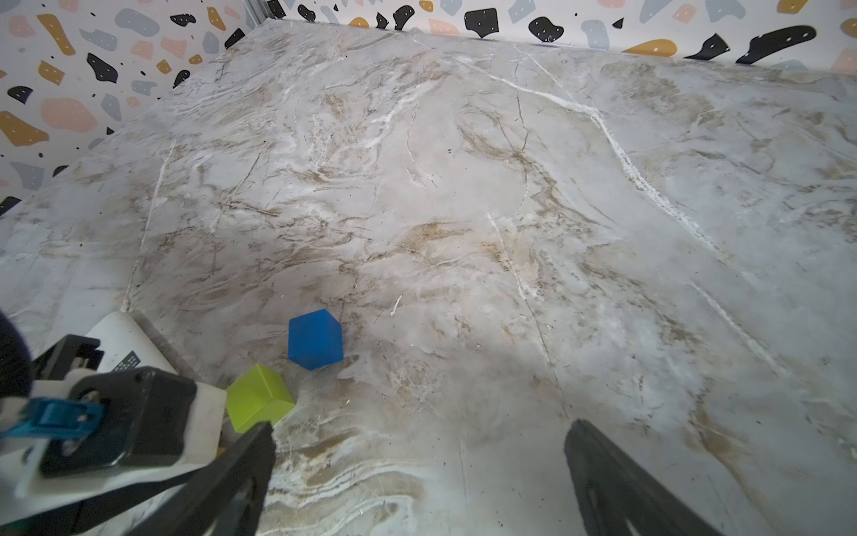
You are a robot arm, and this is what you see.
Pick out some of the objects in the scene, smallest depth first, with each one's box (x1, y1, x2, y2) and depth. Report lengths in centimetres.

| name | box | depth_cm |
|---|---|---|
| green cube | [226, 364, 295, 433] | 20.5 |
| blue cube | [288, 309, 343, 370] | 21.7 |

